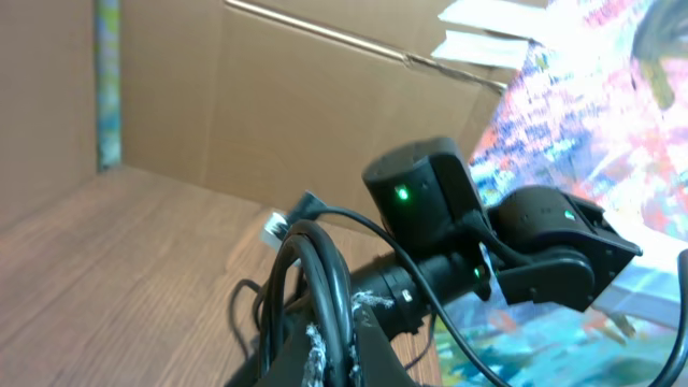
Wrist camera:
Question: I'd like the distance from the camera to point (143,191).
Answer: Its depth is about 0.797 m.

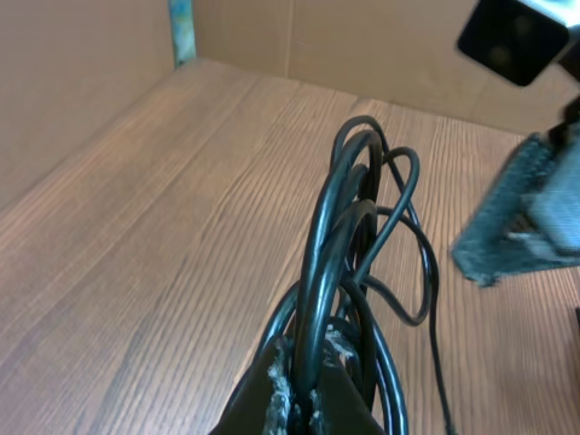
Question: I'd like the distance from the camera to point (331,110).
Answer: Its depth is about 0.761 m.

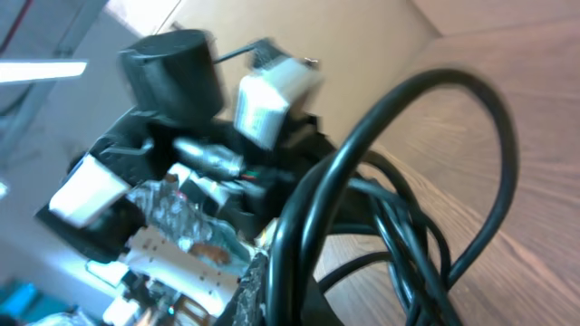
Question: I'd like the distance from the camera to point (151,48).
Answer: Its depth is about 0.211 m.

